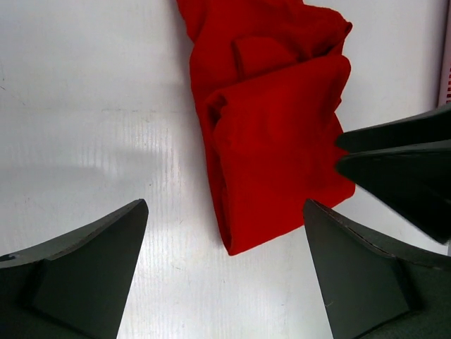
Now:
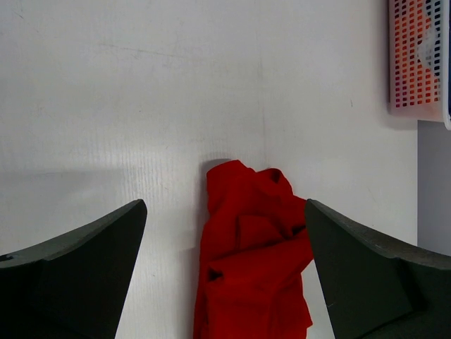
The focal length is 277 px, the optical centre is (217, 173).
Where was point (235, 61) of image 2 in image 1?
hidden
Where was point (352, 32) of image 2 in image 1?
[403, 58]
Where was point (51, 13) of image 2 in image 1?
[43, 79]
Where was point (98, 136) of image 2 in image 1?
hidden
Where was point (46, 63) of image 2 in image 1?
[35, 142]
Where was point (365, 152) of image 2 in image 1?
hidden
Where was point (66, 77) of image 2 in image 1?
[60, 156]
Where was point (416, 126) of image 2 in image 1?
out of view
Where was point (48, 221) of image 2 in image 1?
hidden
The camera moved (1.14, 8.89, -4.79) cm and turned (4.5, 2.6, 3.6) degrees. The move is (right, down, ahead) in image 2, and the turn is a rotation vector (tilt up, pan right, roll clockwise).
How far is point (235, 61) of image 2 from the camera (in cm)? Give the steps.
In image 1: hidden, so can't triangulate
Estimated depth ~ 32.3 cm
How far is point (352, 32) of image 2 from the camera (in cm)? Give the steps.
In image 1: (403, 58)
Lens distortion: too large to triangulate
Estimated depth ~ 46.5 cm
